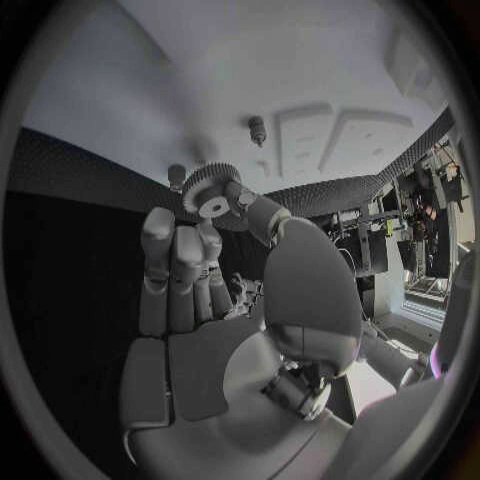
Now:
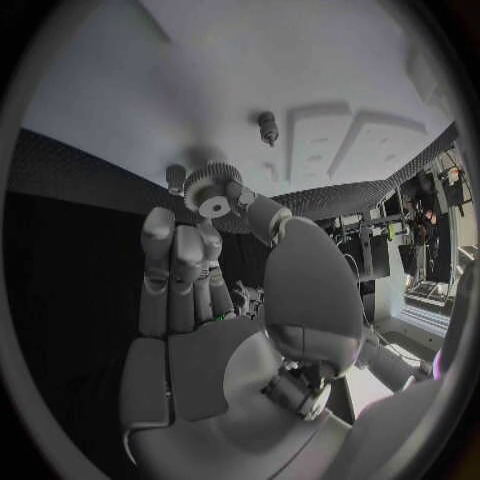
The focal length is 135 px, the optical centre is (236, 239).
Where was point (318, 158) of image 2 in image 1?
[307, 155]
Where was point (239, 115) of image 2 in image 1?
[232, 120]
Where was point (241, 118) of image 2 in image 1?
[234, 122]
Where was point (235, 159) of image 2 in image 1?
[232, 159]
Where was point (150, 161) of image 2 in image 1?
[153, 161]
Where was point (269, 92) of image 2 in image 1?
[257, 99]
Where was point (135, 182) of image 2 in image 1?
[138, 181]
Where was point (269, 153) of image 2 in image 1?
[260, 152]
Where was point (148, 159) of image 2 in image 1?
[151, 160]
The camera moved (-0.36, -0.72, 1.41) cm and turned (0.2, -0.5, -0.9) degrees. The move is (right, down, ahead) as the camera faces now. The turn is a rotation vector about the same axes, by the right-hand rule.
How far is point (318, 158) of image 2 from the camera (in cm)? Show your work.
Match in image 1: (307, 155)
Lens distortion: too large to triangulate
Estimated depth ≈ 12.5 cm
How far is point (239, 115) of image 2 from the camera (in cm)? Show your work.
Match in image 1: (232, 120)
Lens distortion: too large to triangulate
Estimated depth ≈ 8.2 cm
